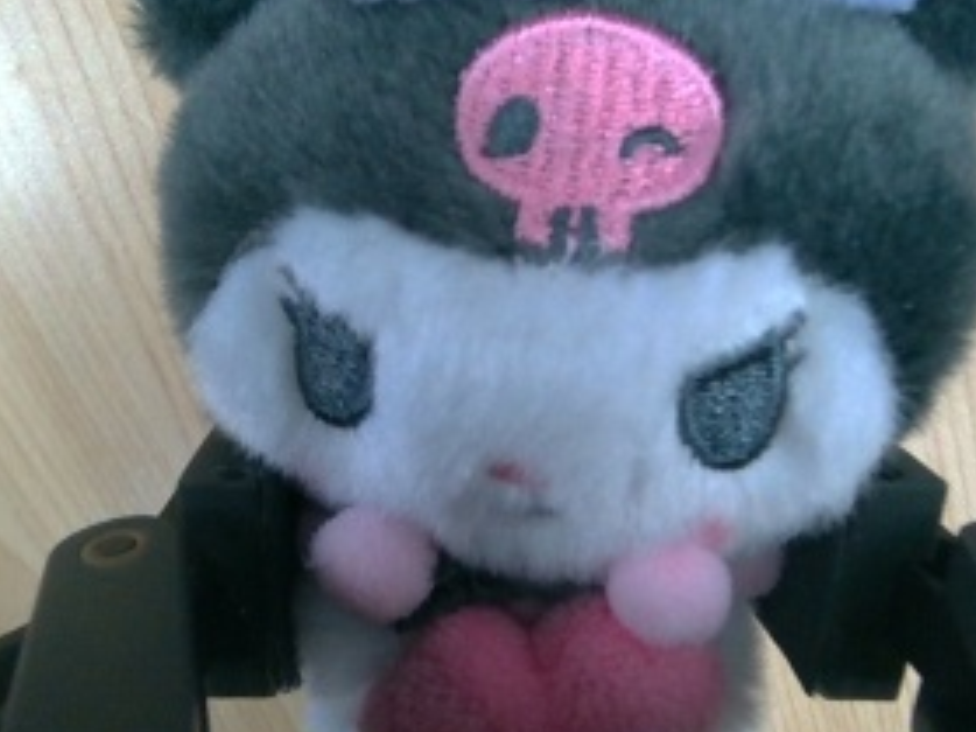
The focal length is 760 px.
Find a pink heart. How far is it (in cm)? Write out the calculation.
Position in the image: (554, 702)
Endpoints: (376, 688), (722, 688)
Size in the image = 722 - 376 = 346 px
Real size: about 3.1 cm
Distance = focal length * real size / size in the image = 760 * 3.1 / 346 = 6.8 cm
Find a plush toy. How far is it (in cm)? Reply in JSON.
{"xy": [582, 215], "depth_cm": 5.5}
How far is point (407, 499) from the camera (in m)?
0.067
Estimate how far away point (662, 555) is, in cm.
6.6
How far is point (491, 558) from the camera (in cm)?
6.8
